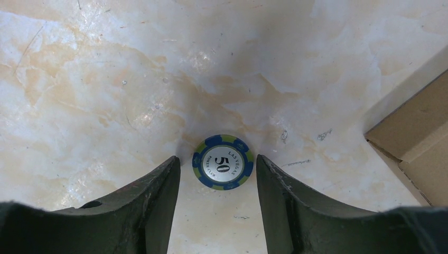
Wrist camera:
**Question:** I need to know whether the box seen at [409, 135] is less than 50mm from the hand's fingertips. Reply YES or NO.
**Answer:** NO

**Question:** Compute the lateral displacement of the poker chip seen at [223, 157] from the center of the fingertips. Use mm. A rough figure will do. Count right as positive.
**Answer:** +3

